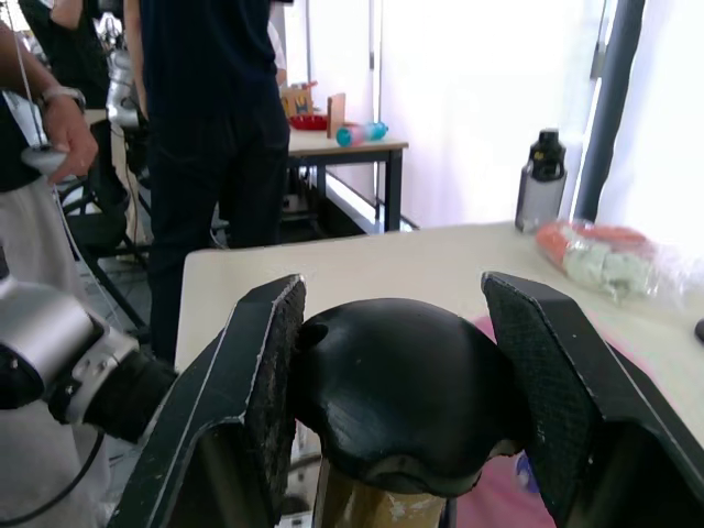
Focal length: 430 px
The rounded black handle at (403,392) is approximately 42 millimeters in width.
The estimated depth of the rounded black handle at (403,392) from the camera is 69 millimeters.
